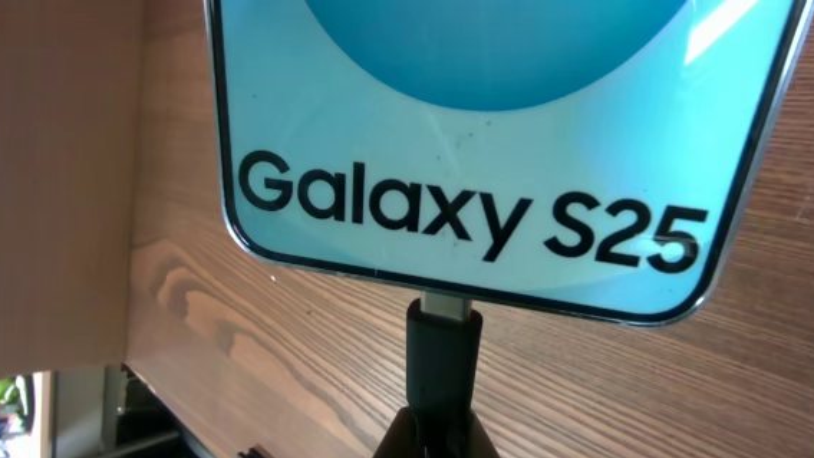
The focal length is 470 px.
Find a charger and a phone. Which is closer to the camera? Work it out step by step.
Charger: pixel (442, 345), depth ~ 7.8 cm
Phone: pixel (514, 131), depth ~ 5.8 cm
Compare the depths: 5.8 < 7.8
Closer to the camera: phone
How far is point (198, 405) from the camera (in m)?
0.608
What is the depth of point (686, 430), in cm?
24.7
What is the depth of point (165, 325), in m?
0.665
